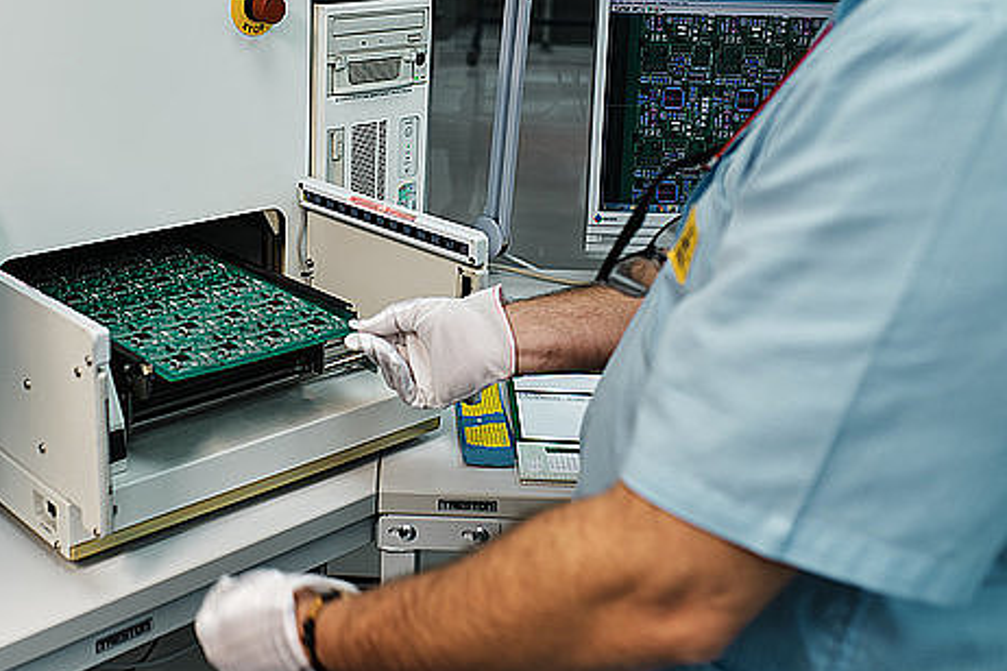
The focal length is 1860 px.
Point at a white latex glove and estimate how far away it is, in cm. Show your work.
Location: (439, 347)
Edges: (345, 345), (515, 343)
Span in the image = √((515 - 345)² + (345 - 343)²) = 170 px
Real span ≈ 15.7 cm
Distance = focal length · real span / span in the image = 1860 · 15.7 / 170 = 171.8 cm
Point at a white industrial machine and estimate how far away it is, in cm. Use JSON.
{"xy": [101, 155], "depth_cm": 176.6}
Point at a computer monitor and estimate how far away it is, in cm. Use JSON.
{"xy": [683, 83], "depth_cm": 217.0}
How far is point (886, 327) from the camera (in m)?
1.149
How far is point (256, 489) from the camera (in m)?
1.719
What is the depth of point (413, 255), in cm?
182.7
